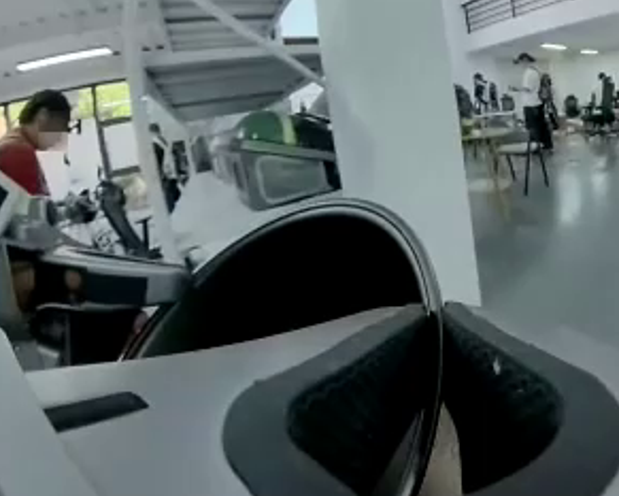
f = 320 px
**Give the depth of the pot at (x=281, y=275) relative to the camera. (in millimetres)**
197 millimetres

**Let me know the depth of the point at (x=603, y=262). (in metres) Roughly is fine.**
1.39 metres

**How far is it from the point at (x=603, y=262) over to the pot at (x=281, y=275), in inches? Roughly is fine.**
81 inches

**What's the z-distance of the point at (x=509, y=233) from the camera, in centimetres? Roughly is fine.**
211 centimetres

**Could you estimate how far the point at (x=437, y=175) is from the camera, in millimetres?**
692 millimetres

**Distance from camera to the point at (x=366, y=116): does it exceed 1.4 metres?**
nope

